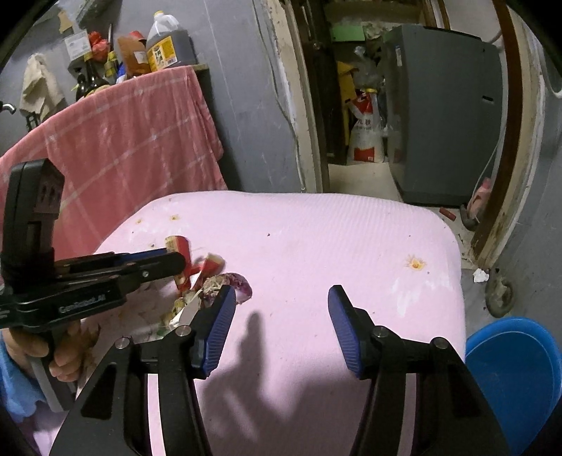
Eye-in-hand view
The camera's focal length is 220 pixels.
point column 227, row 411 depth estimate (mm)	90
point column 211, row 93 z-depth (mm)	510
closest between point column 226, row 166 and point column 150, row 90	point column 150, row 90
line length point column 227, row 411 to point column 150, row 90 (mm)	518
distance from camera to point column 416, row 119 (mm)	640
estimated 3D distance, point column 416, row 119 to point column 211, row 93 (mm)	759
